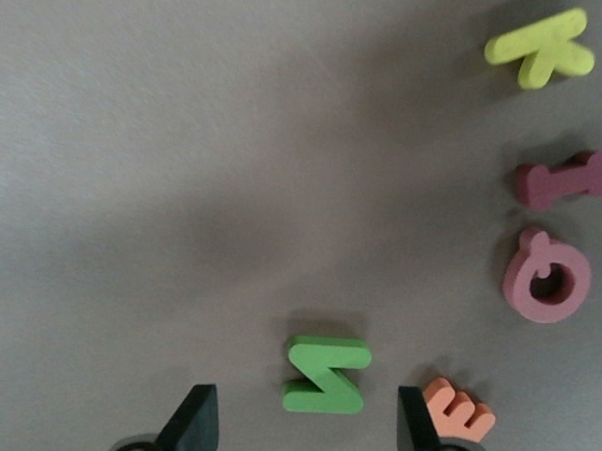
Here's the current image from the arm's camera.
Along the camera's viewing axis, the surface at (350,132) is 6.7in out.
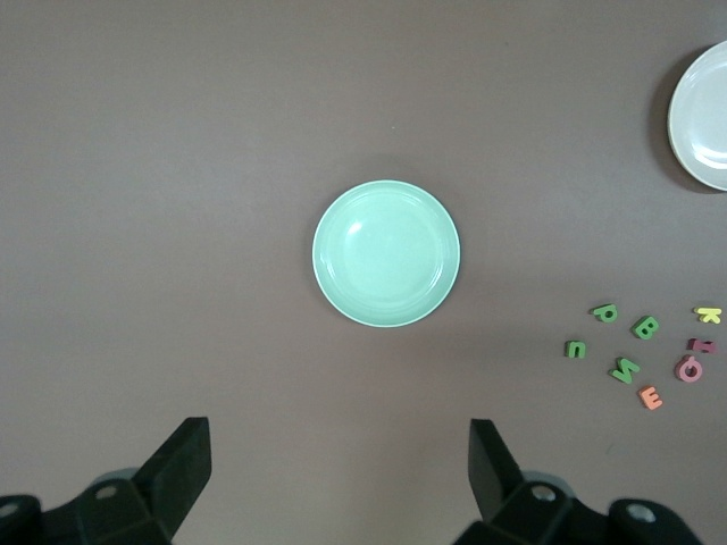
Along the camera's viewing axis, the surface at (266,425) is 25.7in out.
